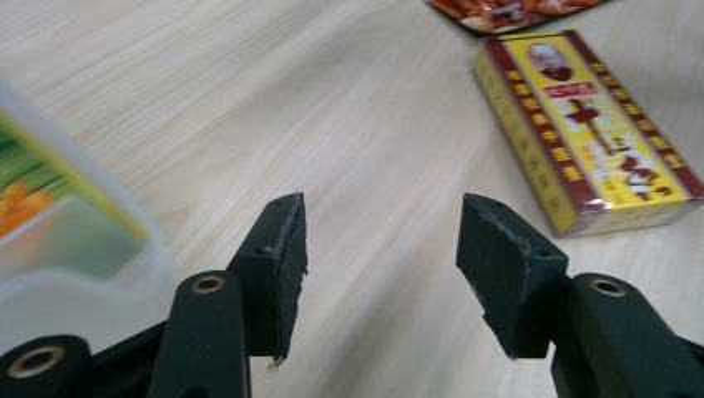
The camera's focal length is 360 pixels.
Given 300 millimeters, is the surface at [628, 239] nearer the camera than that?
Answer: yes
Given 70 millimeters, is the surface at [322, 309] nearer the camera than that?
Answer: no
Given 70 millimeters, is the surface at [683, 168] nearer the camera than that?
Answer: no
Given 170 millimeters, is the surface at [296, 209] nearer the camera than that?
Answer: yes
